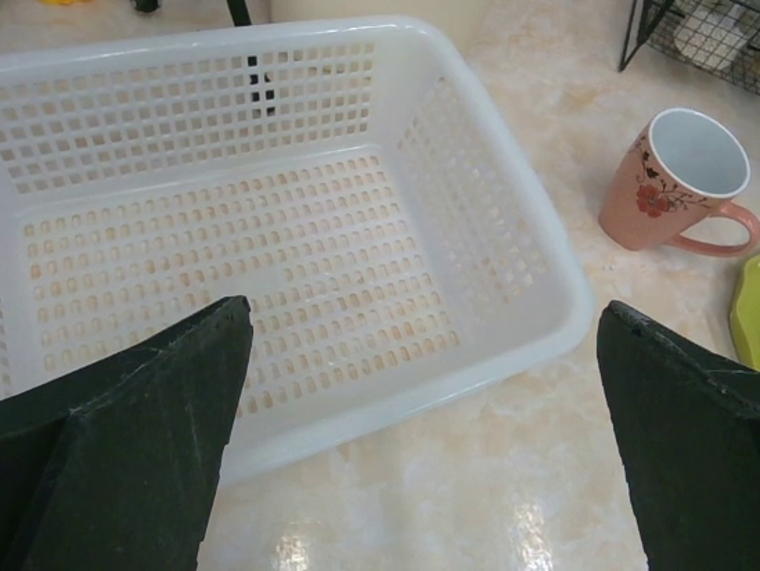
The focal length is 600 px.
Prompt: To centre the pink mug in a zoomed-in view, which direction should the image itself be dragged, left or right?
Response: left

Prompt: Would tapping the pink mug from the left move it closer to the middle of the image?
Response: no

